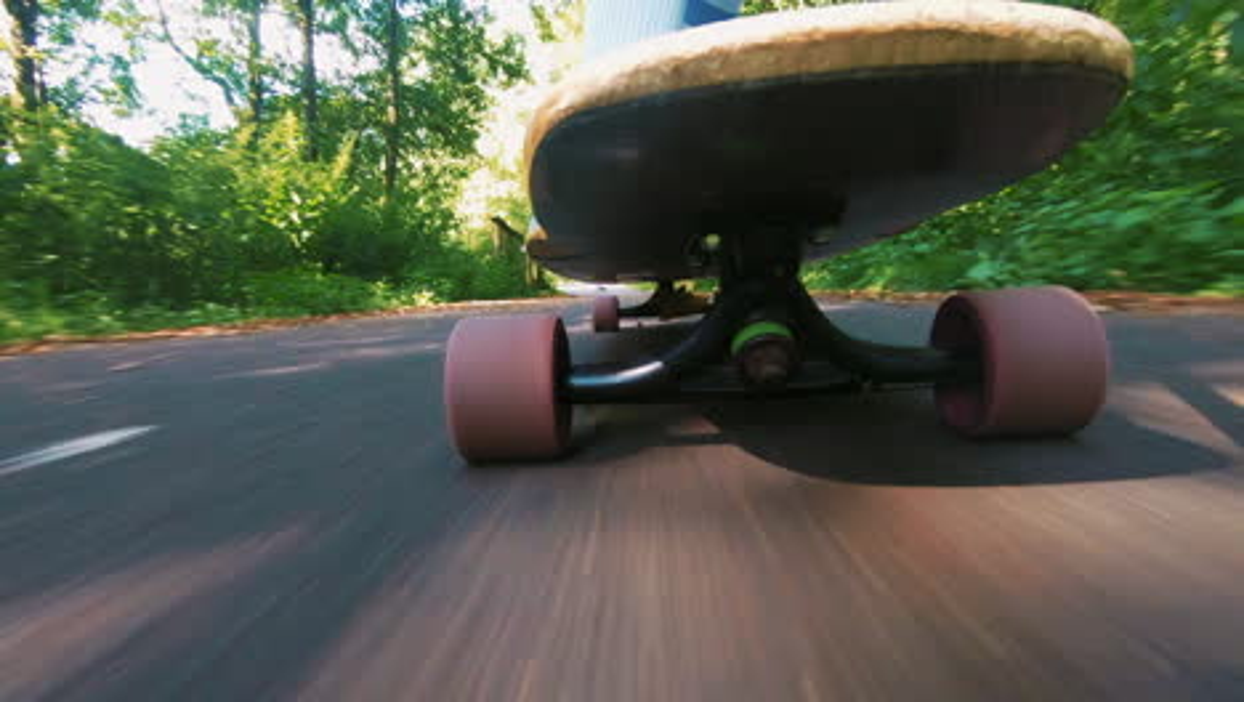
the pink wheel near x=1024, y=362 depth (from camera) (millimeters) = 222
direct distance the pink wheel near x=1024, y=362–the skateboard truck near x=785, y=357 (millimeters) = 82
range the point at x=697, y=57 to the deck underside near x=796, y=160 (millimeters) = 56
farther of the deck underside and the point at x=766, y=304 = point at x=766, y=304
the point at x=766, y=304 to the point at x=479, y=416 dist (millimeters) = 124
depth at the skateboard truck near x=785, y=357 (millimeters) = 239
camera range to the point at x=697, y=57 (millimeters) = 178
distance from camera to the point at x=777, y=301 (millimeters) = 259
